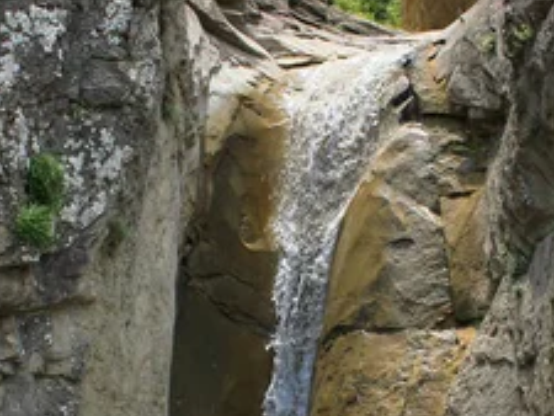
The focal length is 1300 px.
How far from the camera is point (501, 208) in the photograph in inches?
472

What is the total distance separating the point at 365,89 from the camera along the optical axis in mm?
15561

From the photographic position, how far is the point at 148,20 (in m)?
9.99

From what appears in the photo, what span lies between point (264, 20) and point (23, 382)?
10.6 metres

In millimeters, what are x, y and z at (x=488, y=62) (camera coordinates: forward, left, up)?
(13993, -2236, 1529)

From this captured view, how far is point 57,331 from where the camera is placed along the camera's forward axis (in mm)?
9122

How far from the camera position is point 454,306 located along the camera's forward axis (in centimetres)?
1312

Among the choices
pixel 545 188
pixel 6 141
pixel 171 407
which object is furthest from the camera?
pixel 171 407

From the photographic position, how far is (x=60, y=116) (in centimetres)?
937

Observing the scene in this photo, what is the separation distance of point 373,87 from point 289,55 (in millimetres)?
2551

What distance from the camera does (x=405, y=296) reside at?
13.3m

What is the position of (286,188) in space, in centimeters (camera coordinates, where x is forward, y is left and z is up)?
(1521, -11, 23)

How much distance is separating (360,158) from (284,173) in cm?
96

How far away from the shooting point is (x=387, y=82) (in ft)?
50.7

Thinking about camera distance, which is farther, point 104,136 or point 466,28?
point 466,28

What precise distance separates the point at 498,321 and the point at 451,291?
1.39 meters

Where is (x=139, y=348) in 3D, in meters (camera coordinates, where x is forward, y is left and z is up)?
(10.03, 1.07, -1.09)

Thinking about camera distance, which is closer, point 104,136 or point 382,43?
point 104,136

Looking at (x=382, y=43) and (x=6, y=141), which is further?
(x=382, y=43)

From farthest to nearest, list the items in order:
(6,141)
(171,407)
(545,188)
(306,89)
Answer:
(306,89) > (171,407) > (545,188) > (6,141)

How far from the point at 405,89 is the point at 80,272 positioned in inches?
266

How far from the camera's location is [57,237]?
9104 millimetres

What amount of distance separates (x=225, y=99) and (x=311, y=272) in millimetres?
2454
